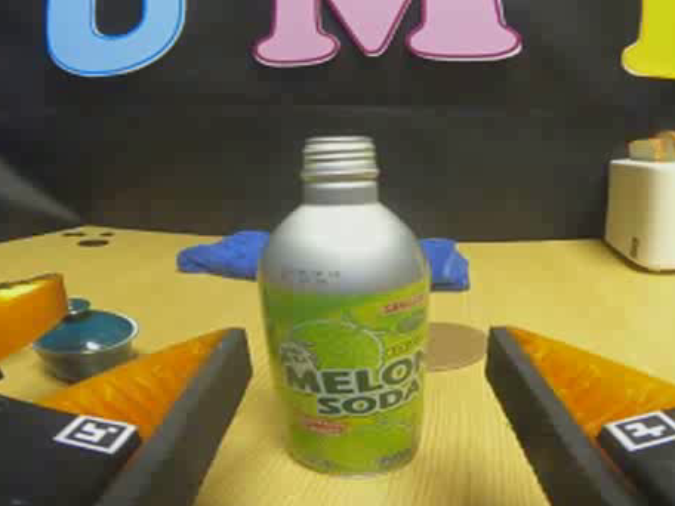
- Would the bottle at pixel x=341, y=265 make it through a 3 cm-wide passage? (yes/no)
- no
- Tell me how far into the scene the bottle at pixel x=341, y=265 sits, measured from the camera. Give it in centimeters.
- Estimated at 15.1 cm.
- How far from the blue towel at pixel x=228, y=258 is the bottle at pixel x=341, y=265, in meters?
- About 0.400 m, straight-line.
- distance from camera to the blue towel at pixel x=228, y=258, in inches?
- Around 20.2 in.
